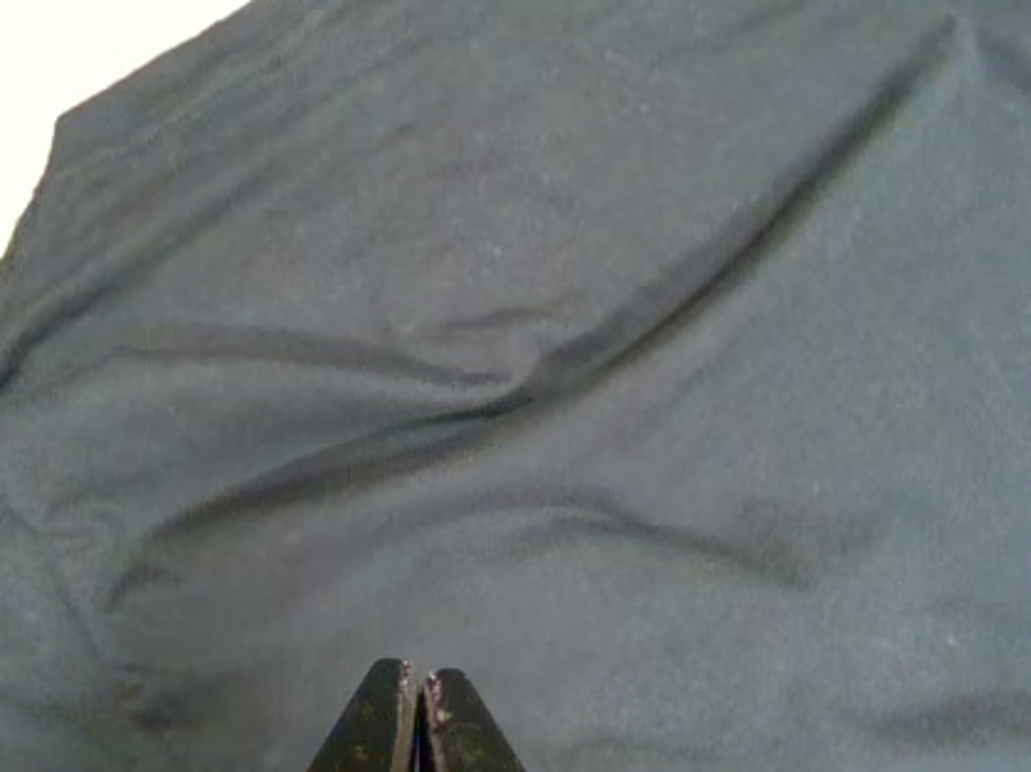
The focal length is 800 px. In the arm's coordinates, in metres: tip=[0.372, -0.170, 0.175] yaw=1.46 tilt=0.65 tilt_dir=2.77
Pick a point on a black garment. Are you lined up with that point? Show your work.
Black garment: at (583, 339)
Going straight down, the gripper lands at: (317, 604)
Gap right in the picture ≈ 0.097 m
Gap up in the picture ≈ 0.098 m
Picture right, in the arm's axes = (cos(yaw), sin(yaw)) = (cos(1.46), sin(1.46)) = (0.111, 0.994)
Picture up, in the arm's axes = (-sin(yaw), cos(yaw)) = (-0.994, 0.111)
Move = gap right × picture right + gap up × picture up = 0.097 × (0.111, 0.994) + 0.098 × (-0.994, 0.111) = (-0.087, 0.107) m
New position = tip + move = (0.372, -0.170) + (-0.087, 0.107) = (0.285, -0.063) m
Distance to move = √((-0.087)² + 0.107²) = 0.138 m
Lined up (within 0.02 m)? 0.138 ≥ 0.02, so no
